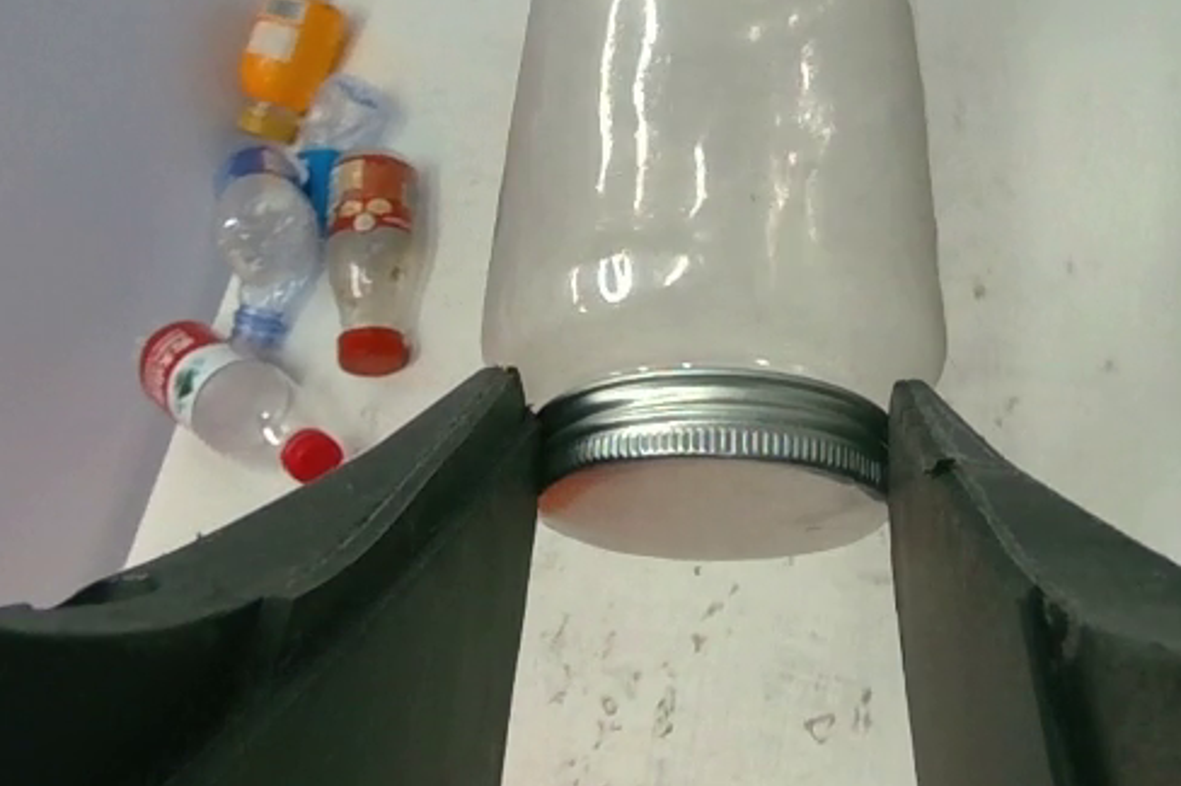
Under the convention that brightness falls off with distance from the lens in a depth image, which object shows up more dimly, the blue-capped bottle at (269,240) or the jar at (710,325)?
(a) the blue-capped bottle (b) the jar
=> (a) the blue-capped bottle
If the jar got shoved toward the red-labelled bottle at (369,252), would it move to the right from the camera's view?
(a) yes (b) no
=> (b) no
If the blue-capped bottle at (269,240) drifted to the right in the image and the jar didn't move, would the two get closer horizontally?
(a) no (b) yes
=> (b) yes
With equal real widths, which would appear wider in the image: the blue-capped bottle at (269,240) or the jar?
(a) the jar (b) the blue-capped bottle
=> (a) the jar
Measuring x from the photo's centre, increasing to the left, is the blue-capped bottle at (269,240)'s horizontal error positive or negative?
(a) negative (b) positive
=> (b) positive
